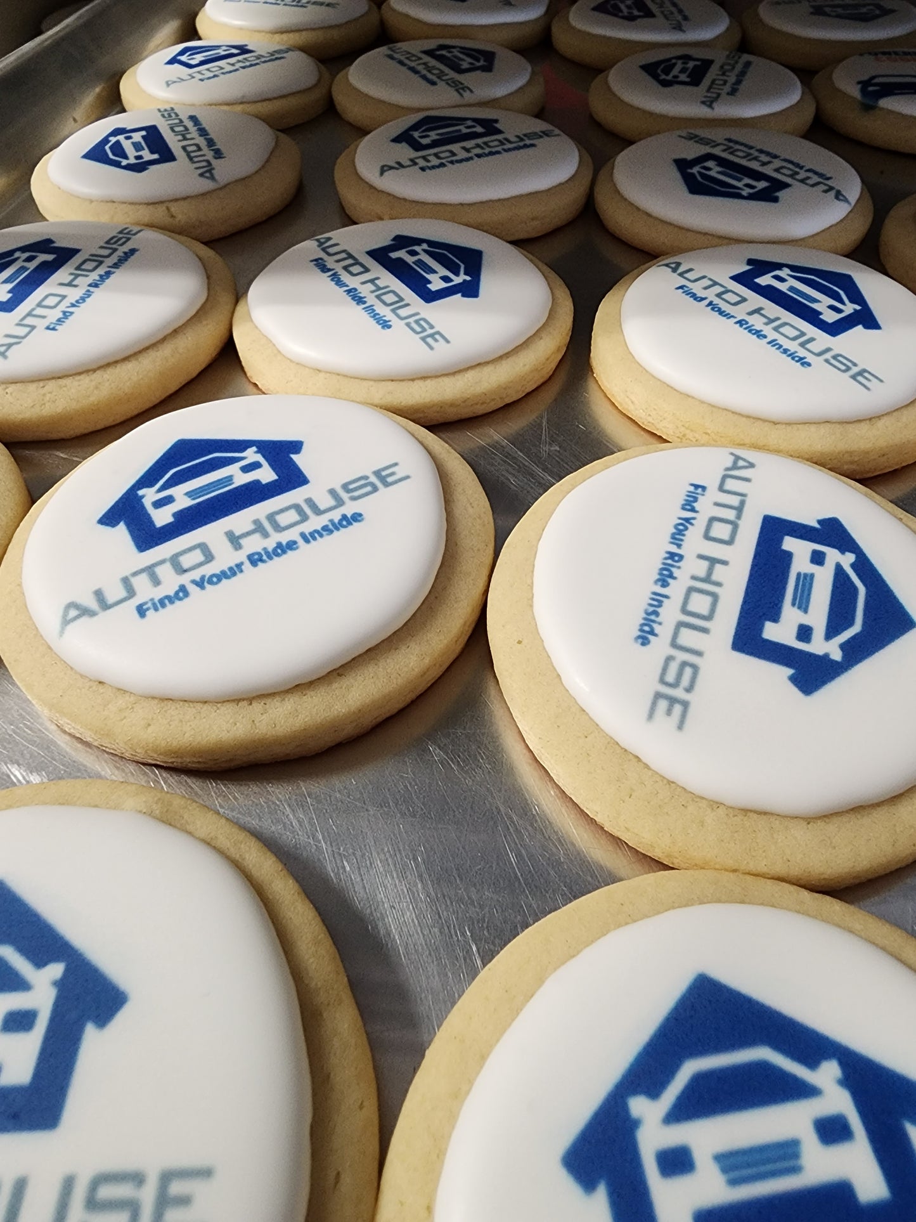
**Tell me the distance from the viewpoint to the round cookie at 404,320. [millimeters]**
roughly 242 mm

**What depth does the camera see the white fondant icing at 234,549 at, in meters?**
roughly 0.201 m

